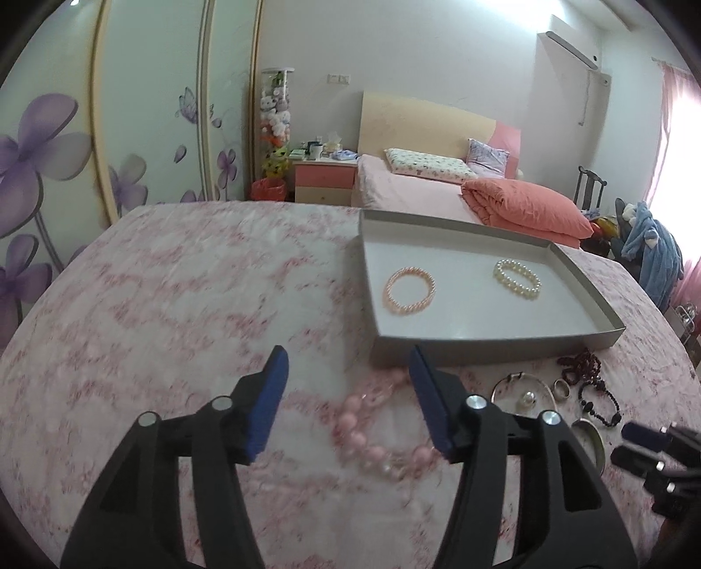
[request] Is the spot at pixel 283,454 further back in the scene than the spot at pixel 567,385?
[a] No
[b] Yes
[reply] [a] No
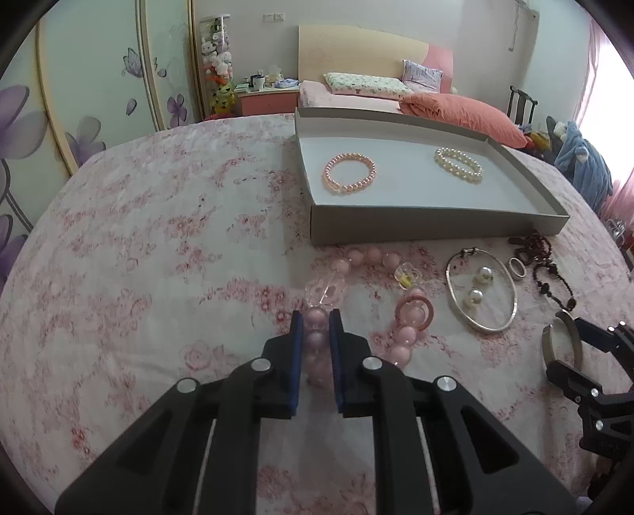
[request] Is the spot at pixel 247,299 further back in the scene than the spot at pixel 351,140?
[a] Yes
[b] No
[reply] [b] No
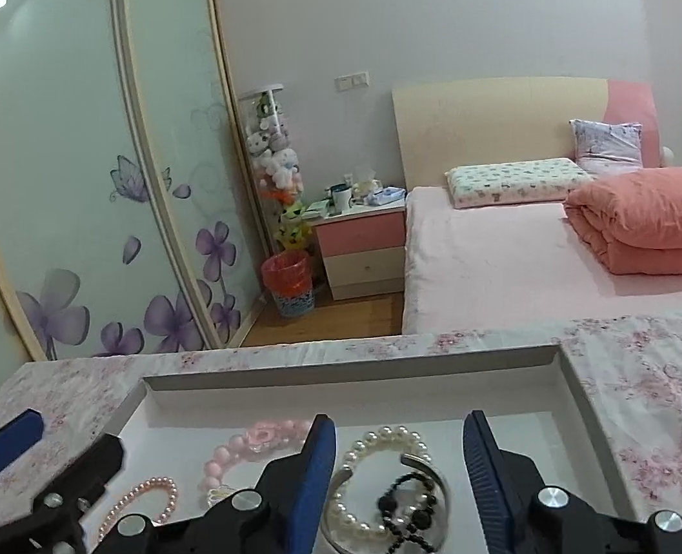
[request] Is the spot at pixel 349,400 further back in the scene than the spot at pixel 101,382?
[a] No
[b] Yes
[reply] [a] No
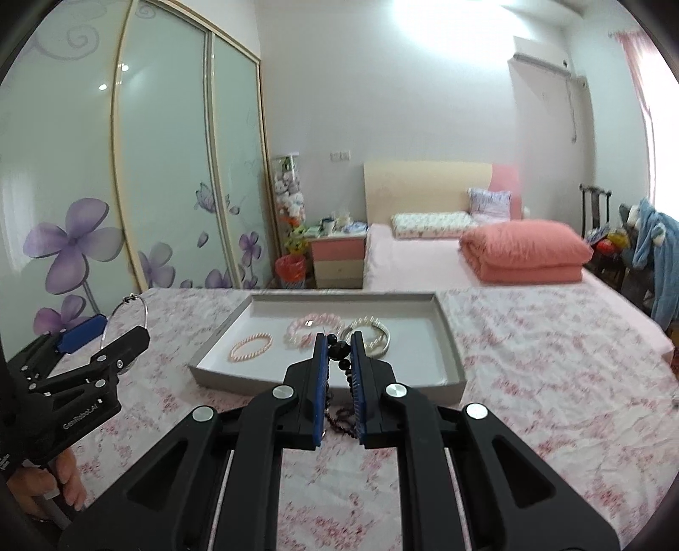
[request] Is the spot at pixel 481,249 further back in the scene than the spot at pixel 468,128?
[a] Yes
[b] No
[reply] [b] No
